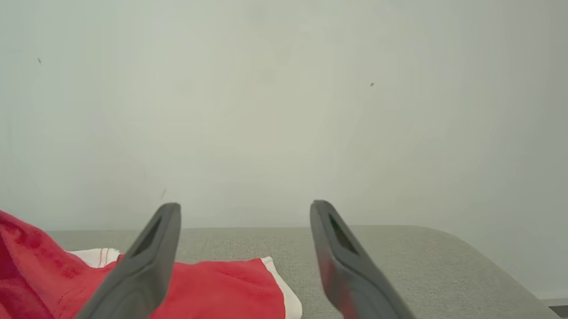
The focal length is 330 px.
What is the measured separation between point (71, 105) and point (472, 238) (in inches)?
32.42

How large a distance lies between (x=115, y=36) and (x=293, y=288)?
1.649 feet

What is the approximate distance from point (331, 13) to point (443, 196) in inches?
15.88

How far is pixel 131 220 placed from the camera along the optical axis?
2.038ft

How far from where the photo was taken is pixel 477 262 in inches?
16.81

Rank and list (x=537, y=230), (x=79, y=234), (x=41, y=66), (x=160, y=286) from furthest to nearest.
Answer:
1. (x=537, y=230)
2. (x=41, y=66)
3. (x=79, y=234)
4. (x=160, y=286)

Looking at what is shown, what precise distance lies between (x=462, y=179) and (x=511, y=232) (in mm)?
170

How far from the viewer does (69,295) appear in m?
0.19

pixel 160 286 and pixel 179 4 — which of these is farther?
pixel 179 4

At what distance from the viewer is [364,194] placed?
2.143 ft

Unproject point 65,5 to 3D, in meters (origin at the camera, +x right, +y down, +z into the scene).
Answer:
(-0.359, -0.254, 0.537)

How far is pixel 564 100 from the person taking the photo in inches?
25.36

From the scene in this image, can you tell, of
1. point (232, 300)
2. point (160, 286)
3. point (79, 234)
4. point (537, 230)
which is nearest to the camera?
point (160, 286)

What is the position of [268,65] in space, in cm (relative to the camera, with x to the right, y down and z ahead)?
(-2.8, -16.1, 59.0)

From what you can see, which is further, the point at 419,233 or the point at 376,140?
the point at 376,140

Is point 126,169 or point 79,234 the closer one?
point 79,234

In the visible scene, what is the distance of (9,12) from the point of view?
0.53 m

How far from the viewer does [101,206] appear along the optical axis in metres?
0.61

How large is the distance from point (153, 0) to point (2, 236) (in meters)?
0.47

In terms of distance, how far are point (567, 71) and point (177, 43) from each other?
69.6 cm

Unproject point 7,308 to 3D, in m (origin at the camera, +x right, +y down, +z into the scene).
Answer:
(-0.178, 0.095, 0.182)

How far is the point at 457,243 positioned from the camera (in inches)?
19.10

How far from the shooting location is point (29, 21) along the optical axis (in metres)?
0.54
